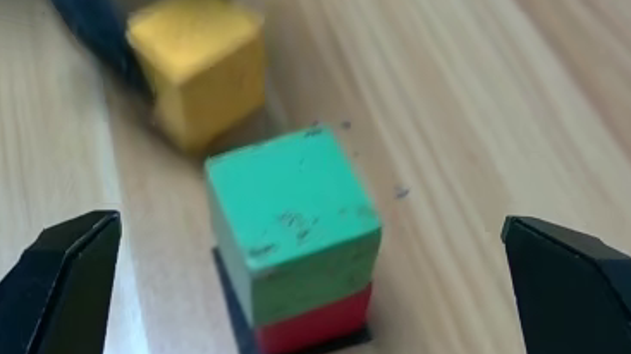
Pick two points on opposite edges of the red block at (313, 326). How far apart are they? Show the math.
Physical size: about 4.2 cm
Edge pixels: (258, 348), (369, 305)
Size in the image = sqrt((369 - 258)^2 + (348 - 305)^2) = 119 px
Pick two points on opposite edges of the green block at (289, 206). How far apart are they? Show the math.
Physical size: about 5.5 cm
Edge pixels: (269, 143), (322, 305)
Size in the image = sqrt((322 - 269)^2 + (305 - 143)^2) = 170 px
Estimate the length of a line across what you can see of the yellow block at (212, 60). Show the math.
Physical size: about 4.7 cm
Edge pixels: (152, 83), (262, 43)
Size in the image = sqrt((262 - 152)^2 + (83 - 43)^2) = 117 px
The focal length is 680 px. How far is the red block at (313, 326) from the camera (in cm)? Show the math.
Depth = focal length * physical size / size in the image = 680 * 4.2 / 119 = 24.0 cm
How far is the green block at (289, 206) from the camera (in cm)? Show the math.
Depth = focal length * physical size / size in the image = 680 * 5.5 / 170 = 22.0 cm
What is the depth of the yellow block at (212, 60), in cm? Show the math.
Depth = focal length * physical size / size in the image = 680 * 4.7 / 117 = 27.3 cm
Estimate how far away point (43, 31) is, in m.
0.351
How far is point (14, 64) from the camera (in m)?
0.338
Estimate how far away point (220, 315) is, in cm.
25.9
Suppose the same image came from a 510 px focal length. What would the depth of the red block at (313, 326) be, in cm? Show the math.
Depth = focal length * physical size / size in the image = 510 * 4.2 / 119 = 18.0 cm
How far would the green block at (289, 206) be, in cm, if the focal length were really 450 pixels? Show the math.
Depth = focal length * physical size / size in the image = 450 * 5.5 / 170 = 14.6 cm
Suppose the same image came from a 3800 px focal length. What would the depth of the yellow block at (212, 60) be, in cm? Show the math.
Depth = focal length * physical size / size in the image = 3800 * 4.7 / 117 = 152.6 cm
